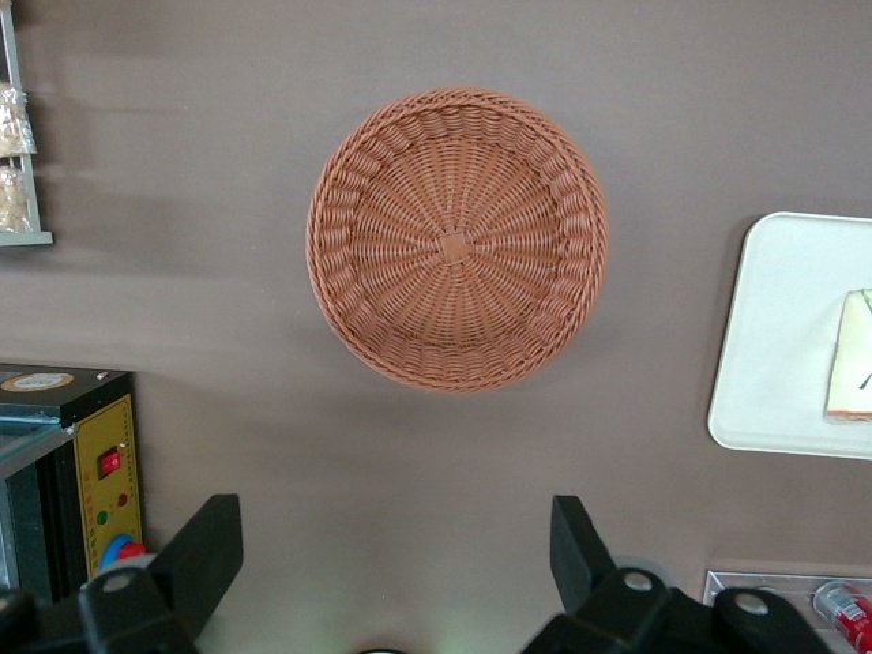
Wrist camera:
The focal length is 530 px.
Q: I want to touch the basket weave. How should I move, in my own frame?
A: 0.034 metres right, 0.094 metres up, 0.411 metres forward
